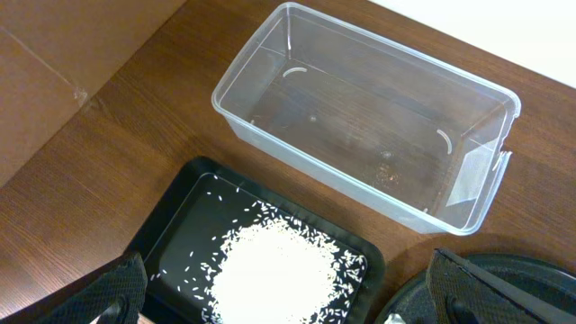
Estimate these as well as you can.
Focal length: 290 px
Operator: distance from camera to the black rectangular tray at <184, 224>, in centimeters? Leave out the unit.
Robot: 38.4
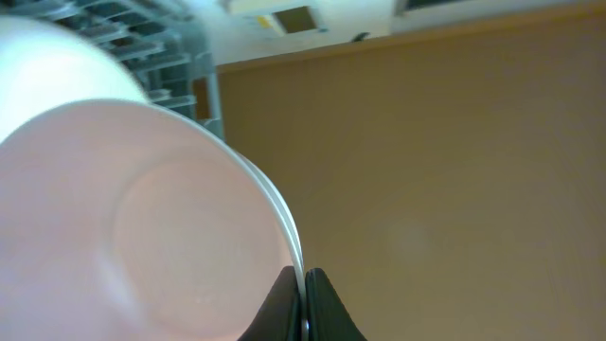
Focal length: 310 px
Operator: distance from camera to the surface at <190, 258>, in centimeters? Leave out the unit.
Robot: 14.0
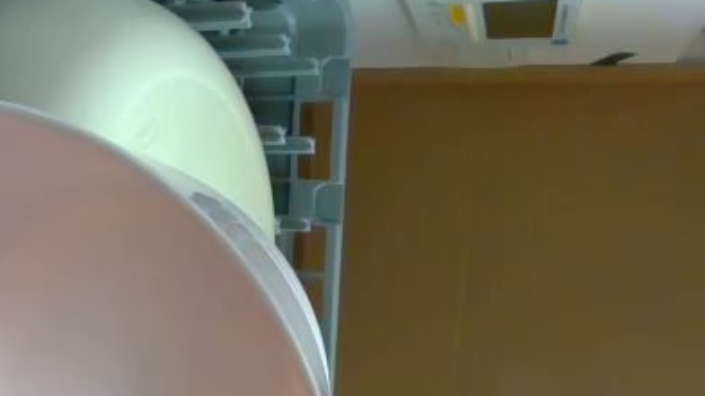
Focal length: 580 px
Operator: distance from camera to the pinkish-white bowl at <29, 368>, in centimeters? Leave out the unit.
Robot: 13.6
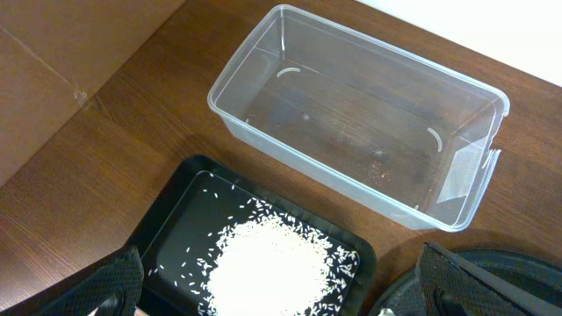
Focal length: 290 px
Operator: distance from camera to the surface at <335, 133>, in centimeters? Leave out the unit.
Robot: 42.6
